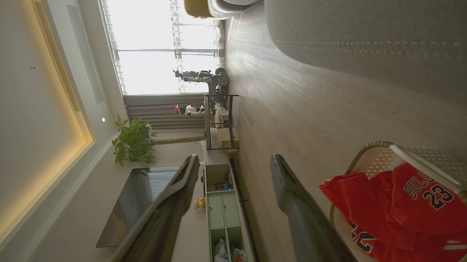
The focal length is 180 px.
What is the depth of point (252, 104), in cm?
177.1
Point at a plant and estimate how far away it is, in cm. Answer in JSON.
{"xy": [132, 142], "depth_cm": 352.4}
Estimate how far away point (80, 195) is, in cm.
267.0
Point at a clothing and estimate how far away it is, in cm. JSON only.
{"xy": [401, 207], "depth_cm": 32.8}
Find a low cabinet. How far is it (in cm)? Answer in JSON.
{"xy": [222, 214], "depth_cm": 178.0}
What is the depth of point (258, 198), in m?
1.785
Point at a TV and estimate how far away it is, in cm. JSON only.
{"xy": [138, 197], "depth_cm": 261.9}
